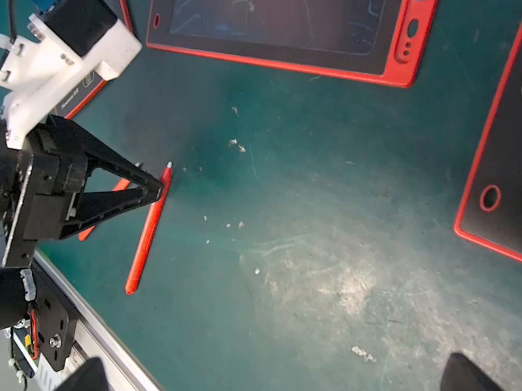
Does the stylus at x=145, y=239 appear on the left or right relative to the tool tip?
left
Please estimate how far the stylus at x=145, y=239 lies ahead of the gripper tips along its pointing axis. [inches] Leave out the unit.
7.4
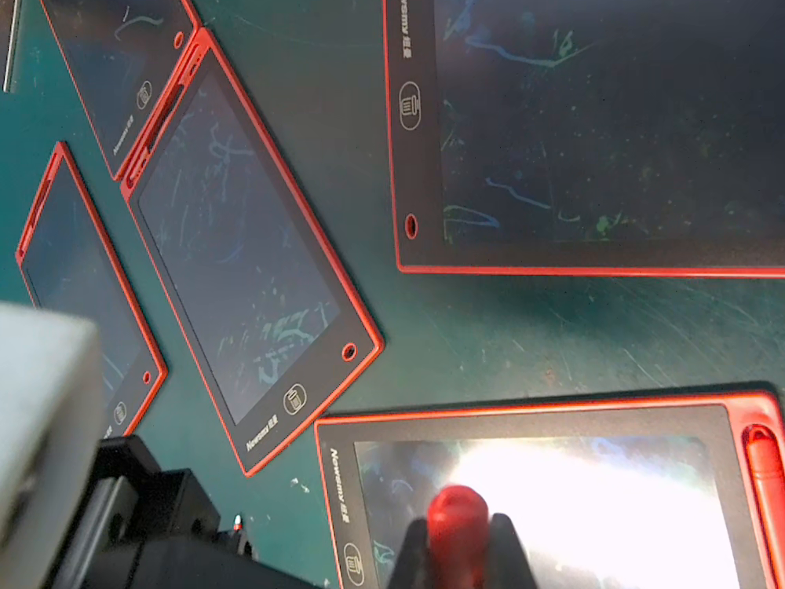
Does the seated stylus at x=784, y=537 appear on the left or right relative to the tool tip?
right
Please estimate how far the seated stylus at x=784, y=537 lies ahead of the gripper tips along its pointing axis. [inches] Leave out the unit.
2.3
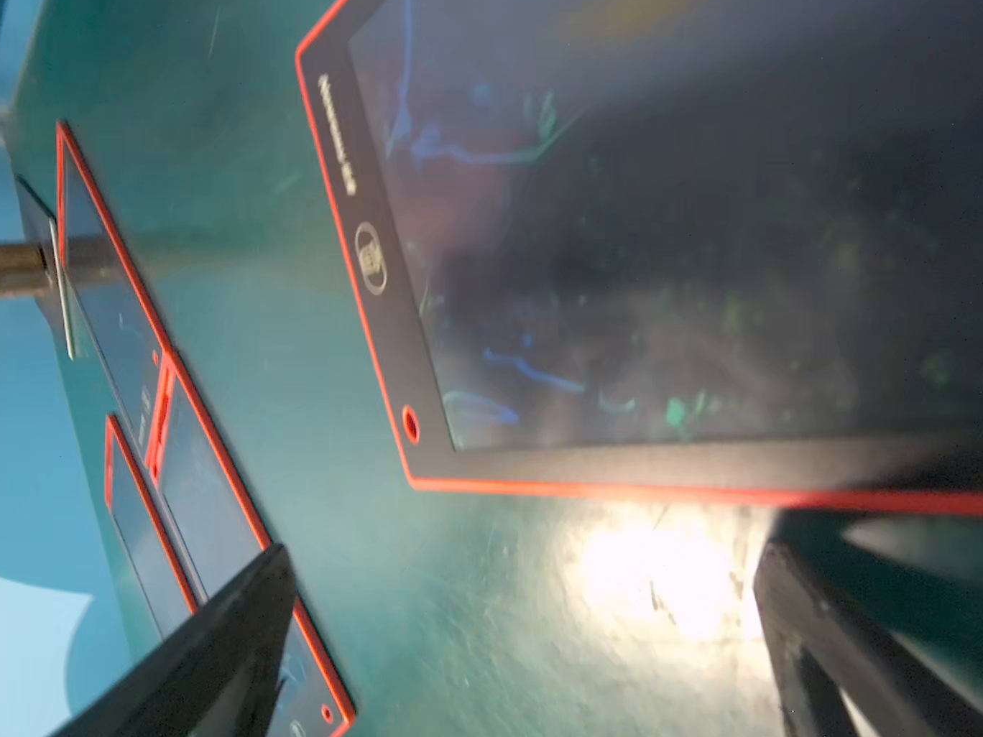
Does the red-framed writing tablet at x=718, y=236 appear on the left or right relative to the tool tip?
right
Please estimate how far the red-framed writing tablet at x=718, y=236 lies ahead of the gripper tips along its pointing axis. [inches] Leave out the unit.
1.1
